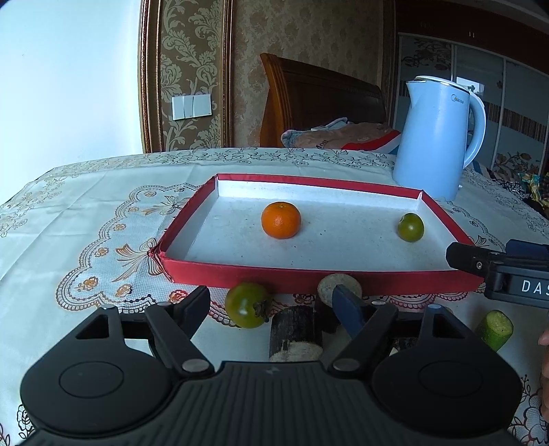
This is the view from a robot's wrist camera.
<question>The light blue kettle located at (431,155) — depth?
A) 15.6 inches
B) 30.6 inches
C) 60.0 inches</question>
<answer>A</answer>
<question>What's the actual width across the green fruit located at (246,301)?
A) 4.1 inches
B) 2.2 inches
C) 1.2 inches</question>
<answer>C</answer>
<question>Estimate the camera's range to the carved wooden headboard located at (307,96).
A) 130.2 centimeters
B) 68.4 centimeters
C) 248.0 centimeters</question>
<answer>A</answer>
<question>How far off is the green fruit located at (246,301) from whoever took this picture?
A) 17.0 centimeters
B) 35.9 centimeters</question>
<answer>A</answer>
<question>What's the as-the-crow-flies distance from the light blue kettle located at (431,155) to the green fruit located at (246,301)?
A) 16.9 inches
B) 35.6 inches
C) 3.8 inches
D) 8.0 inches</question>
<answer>A</answer>
